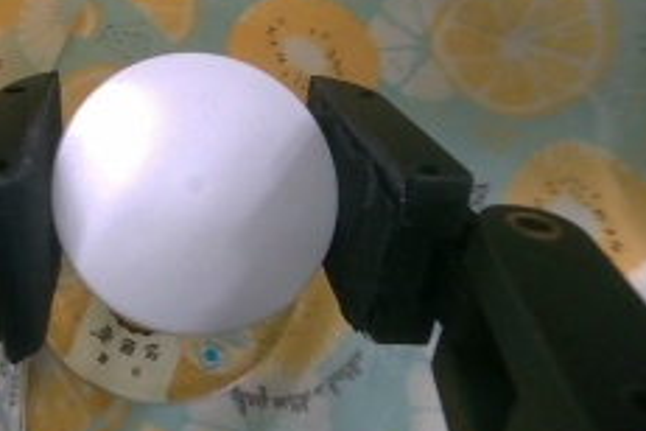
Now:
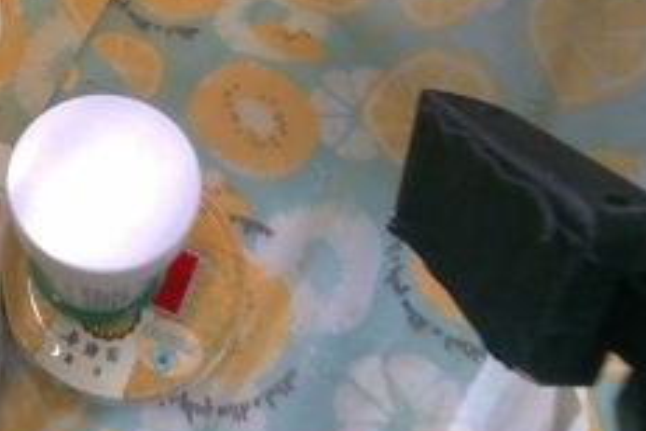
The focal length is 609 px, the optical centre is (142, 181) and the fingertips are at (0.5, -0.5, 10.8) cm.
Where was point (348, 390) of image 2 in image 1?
[422, 370]
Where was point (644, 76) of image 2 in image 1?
out of view
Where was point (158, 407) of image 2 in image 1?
[207, 401]
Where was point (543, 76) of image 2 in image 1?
out of view
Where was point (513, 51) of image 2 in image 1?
out of view
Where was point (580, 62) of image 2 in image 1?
out of view
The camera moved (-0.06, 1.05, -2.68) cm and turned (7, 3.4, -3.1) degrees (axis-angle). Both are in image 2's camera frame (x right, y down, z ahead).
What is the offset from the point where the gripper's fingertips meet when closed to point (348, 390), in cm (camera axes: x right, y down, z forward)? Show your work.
Same point in image 1: (422, 370)
Lens distortion: small
Corrected for the turn = (422, 370) rotated by (-7, -3.4, 3.1) degrees = (379, 464)
Disparity in y = 464 - 390 = 74 px
Pixels from centre = 464 - 181 = 283 px
Depth = (focal length * move down - pixels from centre * move ahead) / disparity = (609 * 1.05 - 283 * (-2.68)) / 74 = (639.45 - (-758.44)) / 74 = 1397.89 / 74 = 18.9 cm
Right of the camera = (x - centre x) * depth / focal length = (348 - 142) * 18.9 / 609 = 6.4 cm
Down from the camera = (y - centre y) * depth / focal length = (390 - 181) * 18.9 / 609 = 6.5 cm
From the fingertips = (right, down, depth) - fingertips = (6.4, 6.5, 18.9) - (0.5, -0.5, 10.8) = (5.9, 7.0, 8.1) cm
Between the fingers? no
